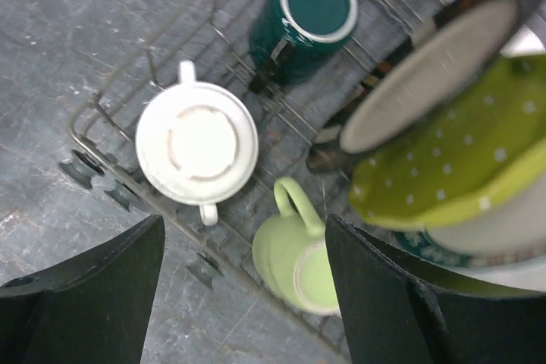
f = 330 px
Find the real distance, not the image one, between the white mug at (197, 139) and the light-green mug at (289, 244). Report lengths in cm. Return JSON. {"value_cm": 11.3}
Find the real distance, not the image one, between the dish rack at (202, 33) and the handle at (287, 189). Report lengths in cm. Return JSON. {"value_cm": 19.3}
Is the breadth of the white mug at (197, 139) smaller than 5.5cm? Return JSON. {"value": false}
